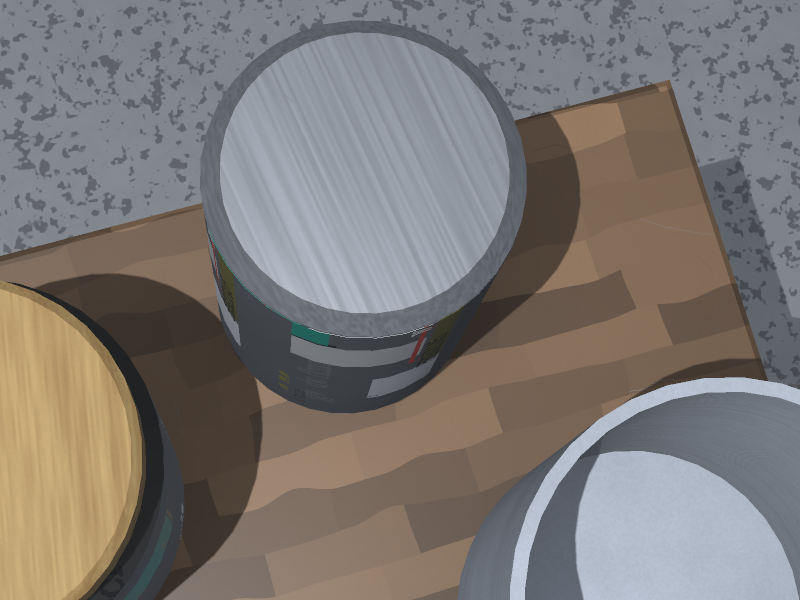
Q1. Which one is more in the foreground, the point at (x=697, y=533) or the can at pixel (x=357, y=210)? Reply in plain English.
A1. The point at (x=697, y=533) and the can at pixel (x=357, y=210) differ in depth, and the closer of them is the can at pixel (x=357, y=210).

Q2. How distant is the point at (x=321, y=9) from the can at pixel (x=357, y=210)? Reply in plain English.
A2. The distance of the can at pixel (x=357, y=210) from the point at (x=321, y=9) is about 111.2 cm.

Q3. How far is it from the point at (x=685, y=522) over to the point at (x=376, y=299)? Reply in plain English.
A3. From the point at (x=685, y=522) to the point at (x=376, y=299) it is 15.0 cm.

